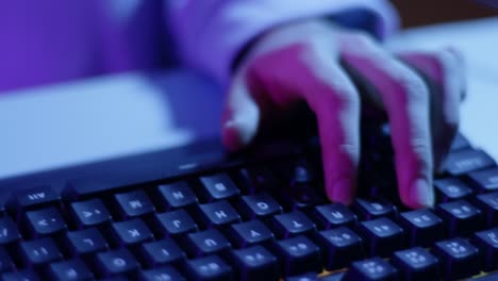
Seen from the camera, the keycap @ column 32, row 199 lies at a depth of 511 mm.
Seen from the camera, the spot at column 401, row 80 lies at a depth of 575 mm.
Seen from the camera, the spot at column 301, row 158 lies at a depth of 558 mm.
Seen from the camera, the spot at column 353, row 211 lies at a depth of 525 mm.
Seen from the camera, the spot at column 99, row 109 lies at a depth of 636 mm.
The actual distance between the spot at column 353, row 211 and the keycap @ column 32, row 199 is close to 137 mm.
